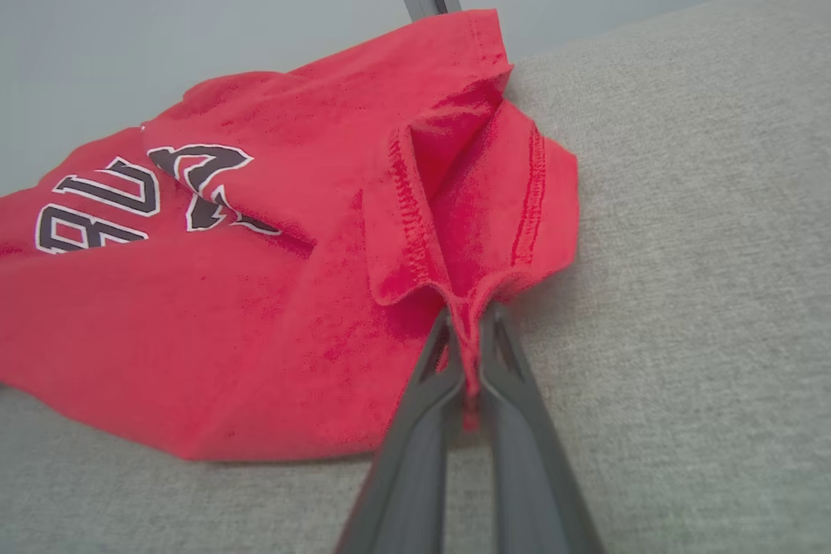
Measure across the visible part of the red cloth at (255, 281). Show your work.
True span ≈ 20.6 cm
Opposite edges: (38, 396), (538, 133)
Span in pixels = √((538 - 38)² + (396 - 133)²) = 565 px
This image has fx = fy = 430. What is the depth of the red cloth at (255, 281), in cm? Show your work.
Depth = focal length · true span / span in pixels = 430 · 20.6 / 565 = 15.7 cm
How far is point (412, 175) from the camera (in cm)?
13.4
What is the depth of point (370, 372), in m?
0.119
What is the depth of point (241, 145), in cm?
21.2
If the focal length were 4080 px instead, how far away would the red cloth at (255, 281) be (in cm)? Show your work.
Depth = focal length · true span / span in pixels = 4080 · 20.6 / 565 = 148.8 cm
